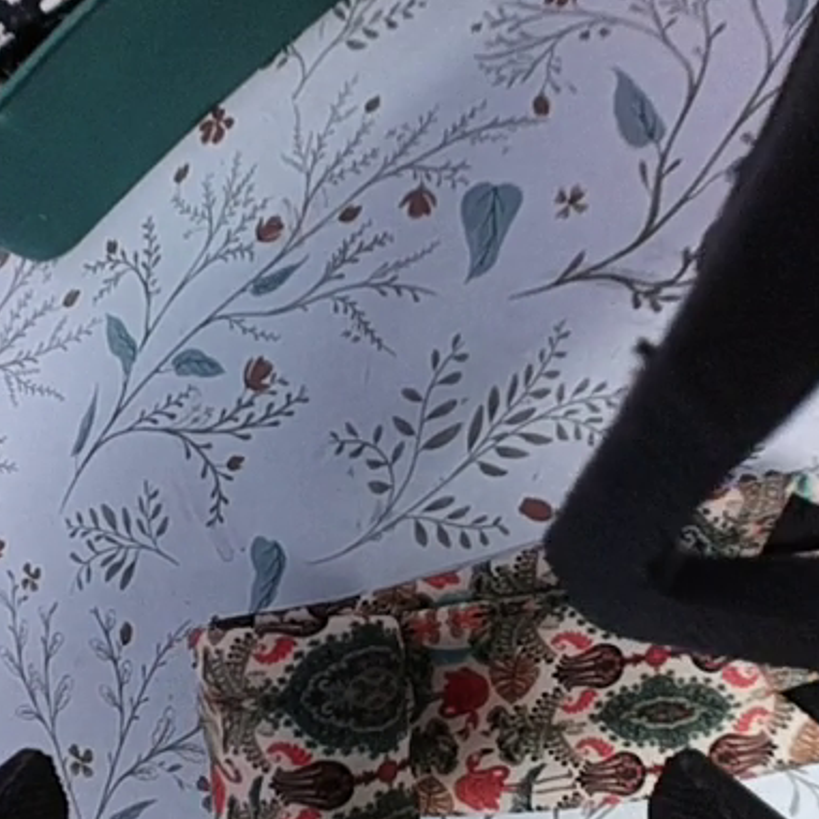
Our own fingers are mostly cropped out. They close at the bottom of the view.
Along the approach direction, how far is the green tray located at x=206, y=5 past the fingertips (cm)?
20.4cm
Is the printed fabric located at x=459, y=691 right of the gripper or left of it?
right
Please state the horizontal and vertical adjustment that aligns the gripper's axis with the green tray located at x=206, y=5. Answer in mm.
left 54mm / up 125mm
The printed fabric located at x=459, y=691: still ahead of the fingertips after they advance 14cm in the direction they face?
no
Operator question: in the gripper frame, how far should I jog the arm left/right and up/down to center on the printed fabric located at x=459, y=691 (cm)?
right 2.8cm / down 5.9cm
